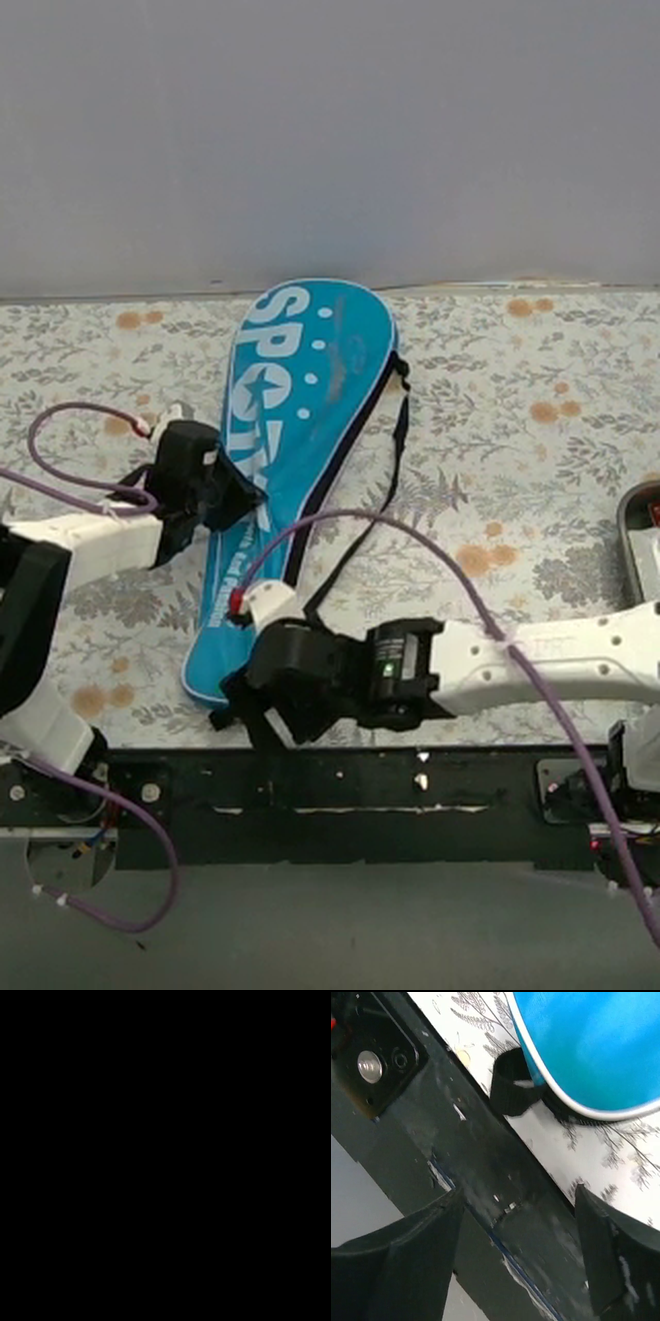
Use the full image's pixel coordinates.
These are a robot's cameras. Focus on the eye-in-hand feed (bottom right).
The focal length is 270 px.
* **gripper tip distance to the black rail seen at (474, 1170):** 2 in
